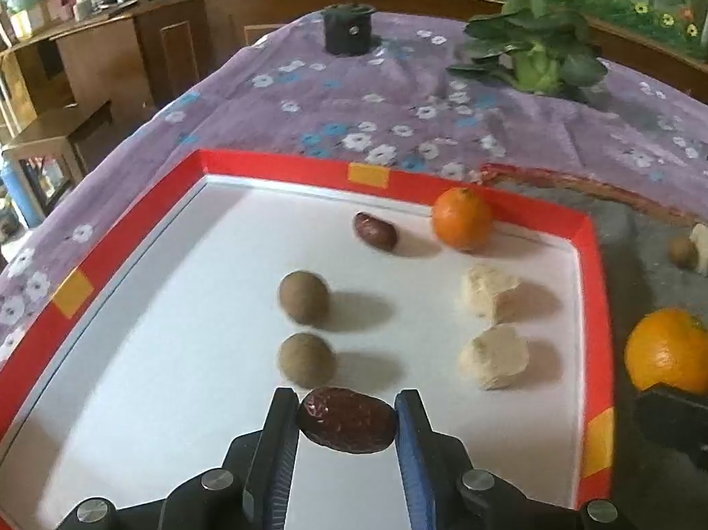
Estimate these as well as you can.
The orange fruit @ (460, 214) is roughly 3.3 cm across.
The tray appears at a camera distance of 17.5 cm.
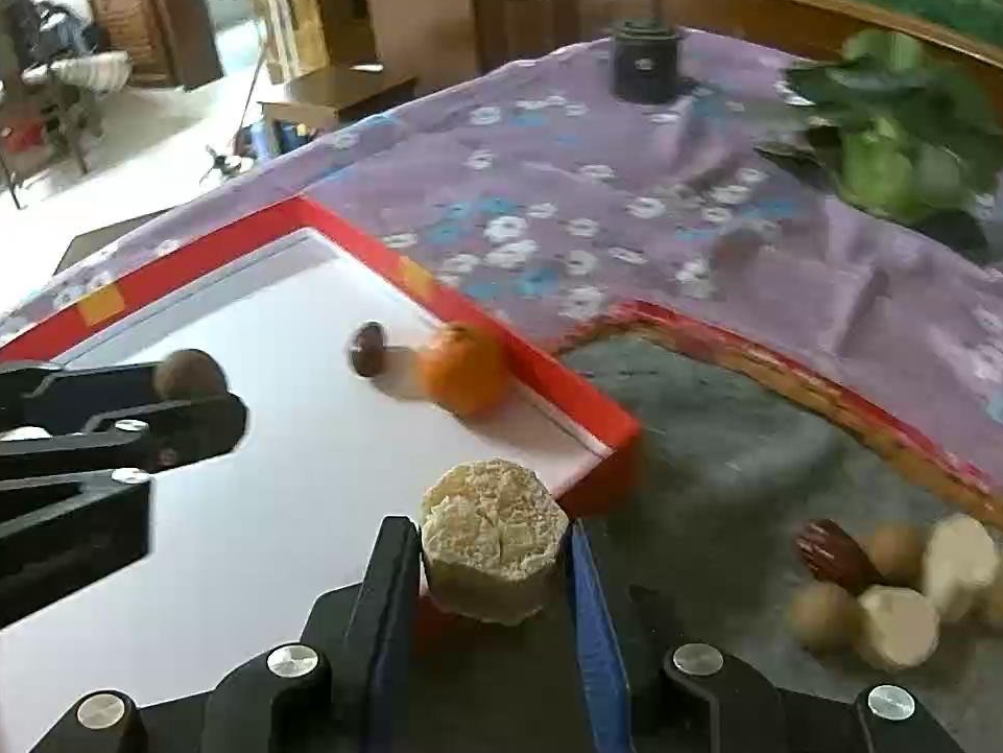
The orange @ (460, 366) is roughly 3.3 cm across.
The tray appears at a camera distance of 21.5 cm.
